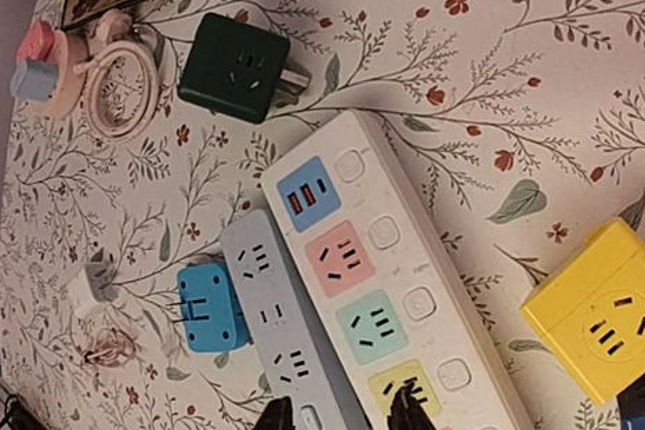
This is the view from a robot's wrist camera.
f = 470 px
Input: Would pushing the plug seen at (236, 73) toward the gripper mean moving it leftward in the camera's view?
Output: No
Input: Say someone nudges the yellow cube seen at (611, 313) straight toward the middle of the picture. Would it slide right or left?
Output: Left
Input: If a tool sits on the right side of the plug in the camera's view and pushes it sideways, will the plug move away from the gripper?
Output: Yes
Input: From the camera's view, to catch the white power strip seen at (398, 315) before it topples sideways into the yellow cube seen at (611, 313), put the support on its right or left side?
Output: Right
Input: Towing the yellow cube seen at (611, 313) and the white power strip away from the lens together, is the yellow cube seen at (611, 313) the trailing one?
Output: Yes
